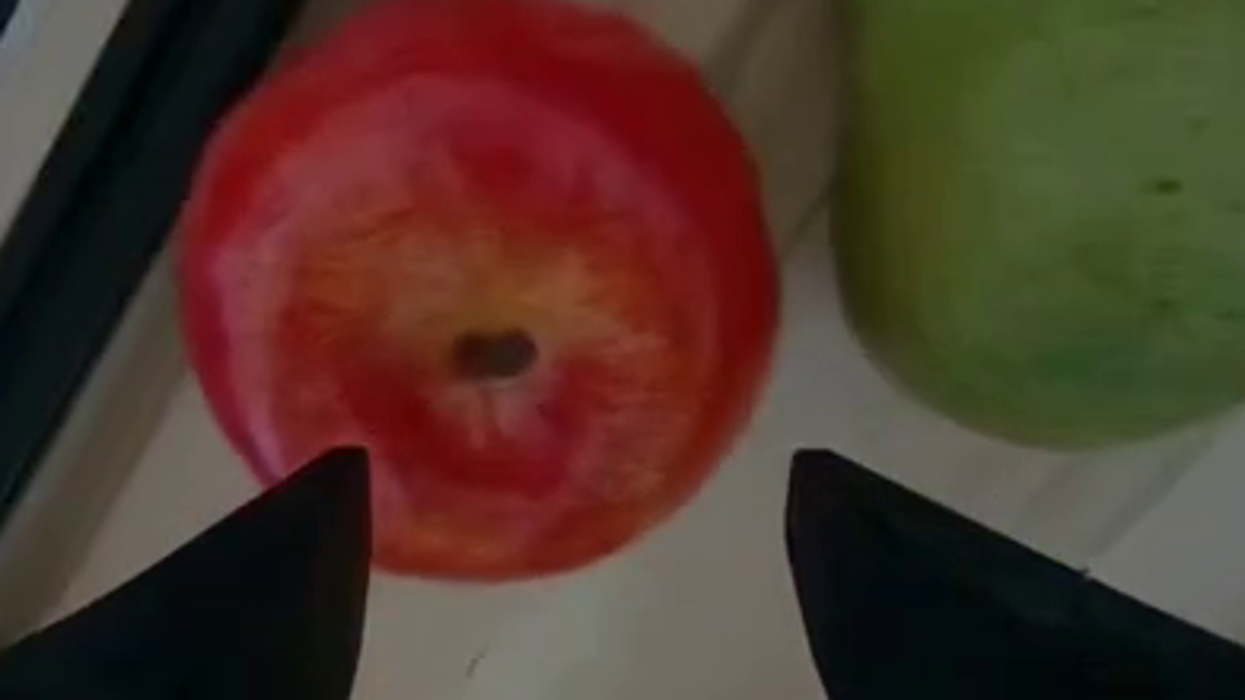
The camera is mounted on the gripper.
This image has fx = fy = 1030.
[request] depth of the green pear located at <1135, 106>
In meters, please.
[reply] Roughly 0.105m
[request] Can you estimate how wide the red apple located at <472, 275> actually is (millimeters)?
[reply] Roughly 68mm
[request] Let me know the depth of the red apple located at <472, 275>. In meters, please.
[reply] Roughly 0.109m
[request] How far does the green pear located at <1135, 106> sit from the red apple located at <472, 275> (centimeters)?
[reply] Roughly 7.0cm
